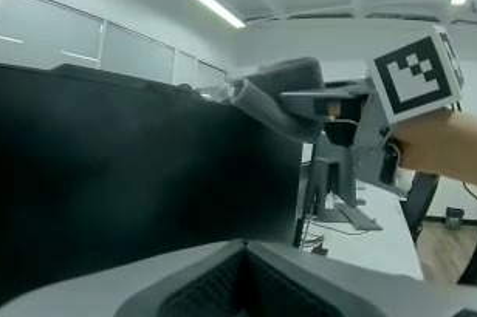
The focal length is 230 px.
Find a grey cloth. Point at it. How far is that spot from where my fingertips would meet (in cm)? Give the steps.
Where the fingertips would meet: pixel (256, 235), depth ≈ 11.0 cm
Grey cloth: pixel (262, 107), depth ≈ 27.1 cm
Forward = object depth - fingertip depth = 27.1 - 11.0 = 16.1 cm
Right of the fingertips ≈ 1.7 cm
Down from the fingertips ≈ -7.8 cm
Straight-line distance = √(forward² + right² + down²) = √(16.1² + 1.7² + (-7.8)²) = 18.0 cm
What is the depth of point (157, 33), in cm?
311.6
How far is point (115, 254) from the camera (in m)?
0.165
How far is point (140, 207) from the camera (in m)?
0.182
